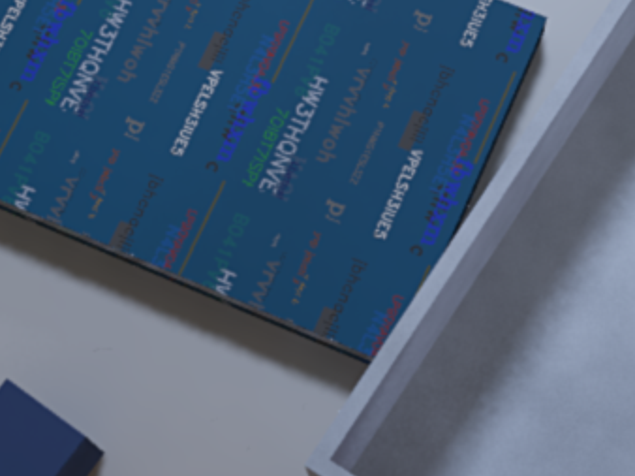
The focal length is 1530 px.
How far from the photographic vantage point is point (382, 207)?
57.4cm

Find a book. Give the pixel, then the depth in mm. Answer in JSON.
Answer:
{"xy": [213, 93], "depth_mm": 591}

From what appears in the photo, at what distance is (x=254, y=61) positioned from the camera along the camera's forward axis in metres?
0.594

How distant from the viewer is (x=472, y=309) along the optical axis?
57.3 centimetres

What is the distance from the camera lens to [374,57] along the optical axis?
0.592m

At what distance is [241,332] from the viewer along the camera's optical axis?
22.83 inches

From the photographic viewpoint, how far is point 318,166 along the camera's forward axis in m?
0.580

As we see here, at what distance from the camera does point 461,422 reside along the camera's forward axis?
0.560 meters

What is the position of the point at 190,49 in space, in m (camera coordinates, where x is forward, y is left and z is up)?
(0.596, 0.049, 0.073)

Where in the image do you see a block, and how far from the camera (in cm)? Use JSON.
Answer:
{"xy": [23, 456], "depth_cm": 53.3}

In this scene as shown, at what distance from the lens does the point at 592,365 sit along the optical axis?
22.21 inches
